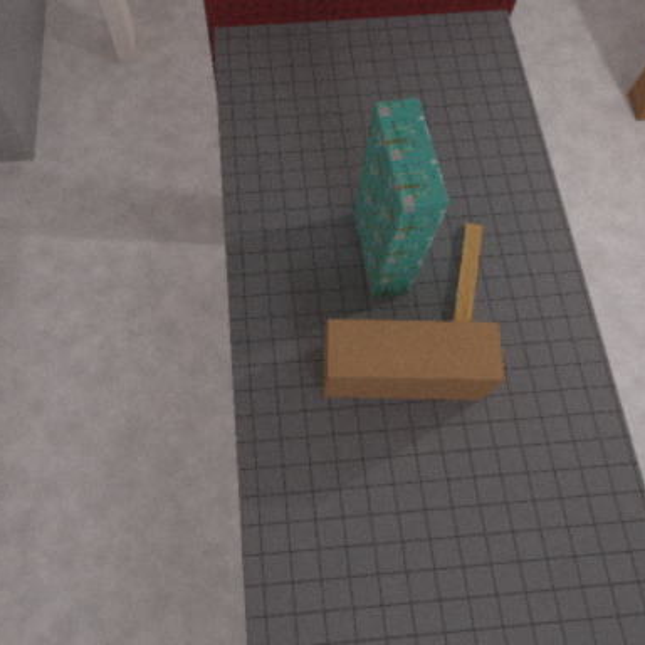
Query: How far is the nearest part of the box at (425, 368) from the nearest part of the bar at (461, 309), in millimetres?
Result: 18
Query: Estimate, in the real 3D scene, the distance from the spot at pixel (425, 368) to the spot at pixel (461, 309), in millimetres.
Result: 165
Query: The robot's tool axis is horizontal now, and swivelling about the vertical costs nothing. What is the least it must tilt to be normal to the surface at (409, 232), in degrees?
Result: 0
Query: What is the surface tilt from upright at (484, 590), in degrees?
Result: 90
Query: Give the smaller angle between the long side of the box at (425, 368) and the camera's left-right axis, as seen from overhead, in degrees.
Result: 0
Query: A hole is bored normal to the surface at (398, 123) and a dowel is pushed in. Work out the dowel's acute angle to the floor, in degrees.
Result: 90
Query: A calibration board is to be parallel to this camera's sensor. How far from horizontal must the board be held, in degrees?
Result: 22
